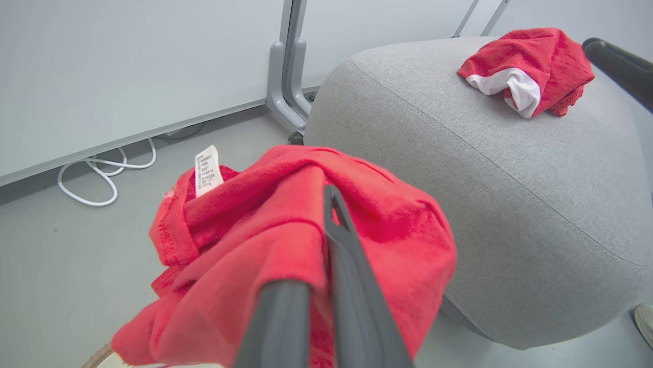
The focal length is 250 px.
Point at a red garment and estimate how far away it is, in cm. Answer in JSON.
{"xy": [531, 64], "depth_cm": 32.8}
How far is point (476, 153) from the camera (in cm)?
32.8
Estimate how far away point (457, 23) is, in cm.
125.4
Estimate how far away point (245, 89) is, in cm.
65.9
